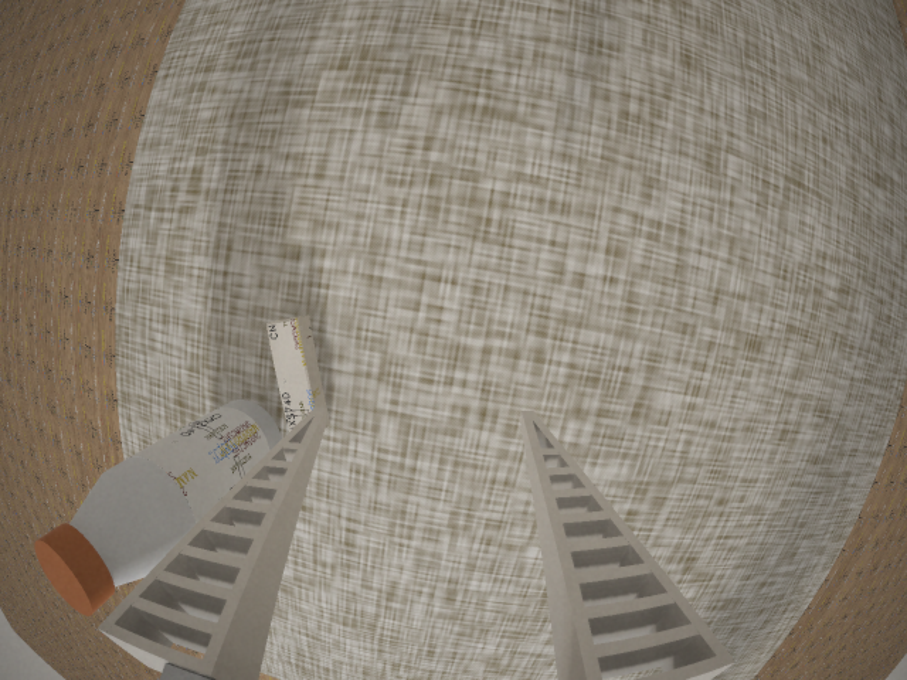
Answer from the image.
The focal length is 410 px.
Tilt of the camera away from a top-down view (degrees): 10
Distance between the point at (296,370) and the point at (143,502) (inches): 3.8
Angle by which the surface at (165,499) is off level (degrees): 90
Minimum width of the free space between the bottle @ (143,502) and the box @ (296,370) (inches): 0.6
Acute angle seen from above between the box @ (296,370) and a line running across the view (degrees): 82
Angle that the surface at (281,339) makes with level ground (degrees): 0
